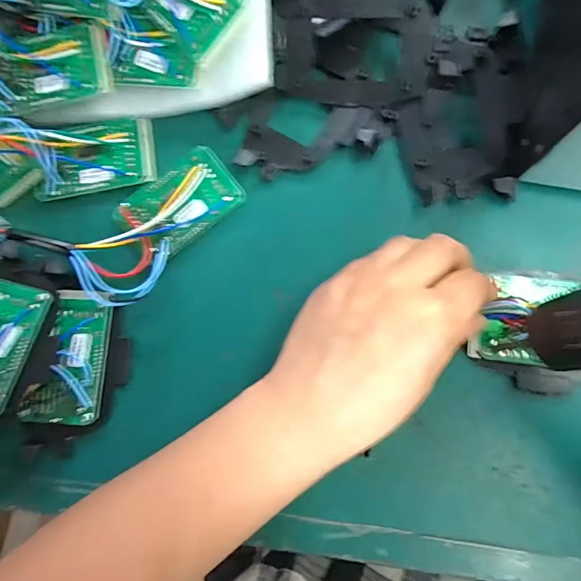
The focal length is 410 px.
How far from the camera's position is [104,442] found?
0.256m

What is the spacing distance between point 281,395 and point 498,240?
0.562 ft

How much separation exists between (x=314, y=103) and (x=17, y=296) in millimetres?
224

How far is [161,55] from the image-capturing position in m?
0.269

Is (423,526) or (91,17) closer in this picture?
(423,526)

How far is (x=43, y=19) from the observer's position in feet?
0.898

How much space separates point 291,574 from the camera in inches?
12.54

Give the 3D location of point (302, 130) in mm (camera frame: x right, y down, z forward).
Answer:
(8, -106, 273)

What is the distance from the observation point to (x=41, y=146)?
10.33 inches

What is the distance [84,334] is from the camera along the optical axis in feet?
0.850

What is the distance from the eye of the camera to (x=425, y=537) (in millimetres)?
233

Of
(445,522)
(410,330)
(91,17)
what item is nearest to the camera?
(410,330)

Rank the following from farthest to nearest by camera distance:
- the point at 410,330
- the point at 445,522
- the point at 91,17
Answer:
the point at 91,17 → the point at 445,522 → the point at 410,330

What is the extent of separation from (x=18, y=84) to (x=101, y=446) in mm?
241

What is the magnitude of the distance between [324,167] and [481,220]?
105 mm

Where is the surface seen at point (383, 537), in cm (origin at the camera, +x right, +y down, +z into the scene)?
(5.2, 13.9, 23.2)

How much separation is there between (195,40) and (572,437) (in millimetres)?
326

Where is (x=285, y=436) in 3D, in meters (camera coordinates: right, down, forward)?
(-0.002, 0.065, 0.183)

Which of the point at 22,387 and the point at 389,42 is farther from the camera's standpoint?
the point at 389,42

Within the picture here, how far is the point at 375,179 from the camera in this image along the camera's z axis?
0.265 metres

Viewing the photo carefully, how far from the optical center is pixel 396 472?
0.242 meters

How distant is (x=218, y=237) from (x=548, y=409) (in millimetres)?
221
